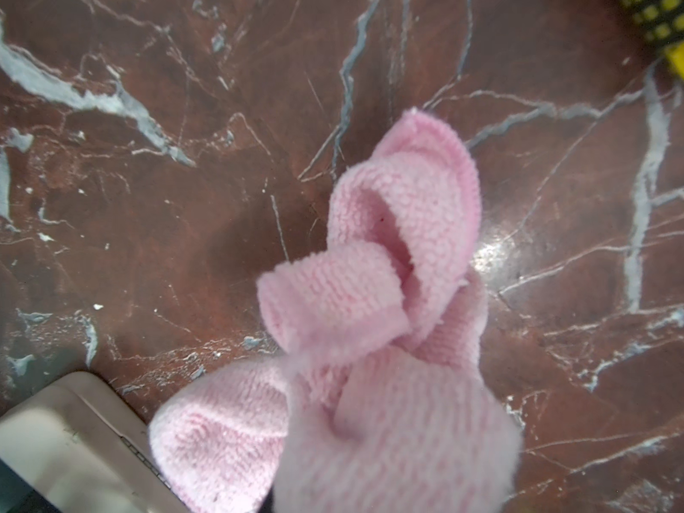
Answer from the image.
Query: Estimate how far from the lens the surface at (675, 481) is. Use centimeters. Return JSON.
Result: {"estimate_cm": 14.9}
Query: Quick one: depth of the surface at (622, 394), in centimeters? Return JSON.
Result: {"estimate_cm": 13.5}
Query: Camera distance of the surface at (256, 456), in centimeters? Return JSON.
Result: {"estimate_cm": 9.7}
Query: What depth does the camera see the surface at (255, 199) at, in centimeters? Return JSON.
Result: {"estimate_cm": 12.2}
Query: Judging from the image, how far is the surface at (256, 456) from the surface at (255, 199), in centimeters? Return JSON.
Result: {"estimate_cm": 8.9}
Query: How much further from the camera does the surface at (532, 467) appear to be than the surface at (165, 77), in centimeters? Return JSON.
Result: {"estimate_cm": 5.0}
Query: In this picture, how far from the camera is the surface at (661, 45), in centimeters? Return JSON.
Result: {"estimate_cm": 8.0}
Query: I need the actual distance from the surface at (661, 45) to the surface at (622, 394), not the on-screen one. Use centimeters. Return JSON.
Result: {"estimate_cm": 13.2}
